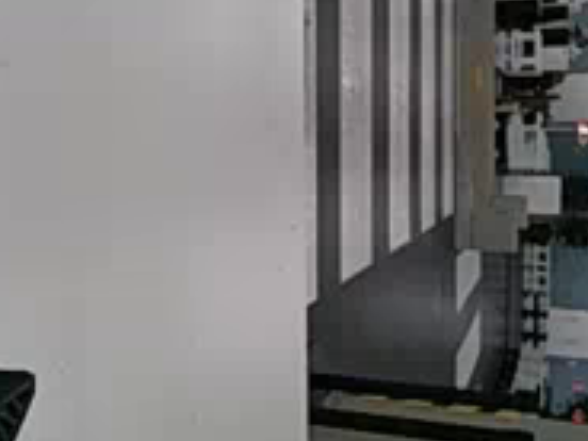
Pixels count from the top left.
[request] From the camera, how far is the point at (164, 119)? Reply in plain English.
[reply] From the viewpoint of this photo, the point at (164, 119) is 0.42 m away.
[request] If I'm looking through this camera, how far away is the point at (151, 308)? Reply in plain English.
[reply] The distance between the lens and the point at (151, 308) is 0.42 m.
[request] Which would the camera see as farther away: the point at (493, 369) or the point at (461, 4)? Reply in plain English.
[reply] From the camera's viewpoint, the farther of the point at (493, 369) and the point at (461, 4) is the point at (493, 369).
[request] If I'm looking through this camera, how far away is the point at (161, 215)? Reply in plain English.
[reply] The camera sees the point at (161, 215) at a depth of 0.42 m.
